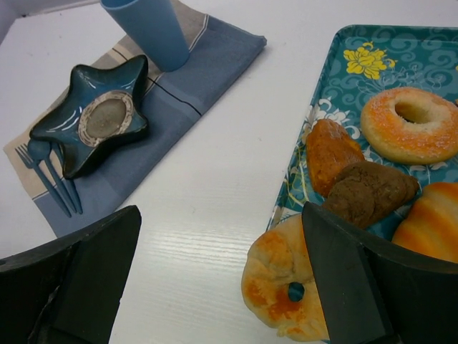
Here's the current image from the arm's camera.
> Checking alignment with the patterned blue tray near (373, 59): does the arm go left or right? Reply in plain English.
Right, as far as I can tell.
> Does the bread near (428, 231) lie closer than 14 centimetres to the tips of the claw? Return a boolean.
false
> How much more forward travel do the fingers need to be level with the patterned blue tray? Reply in plain English.
About 26 centimetres, forward only.
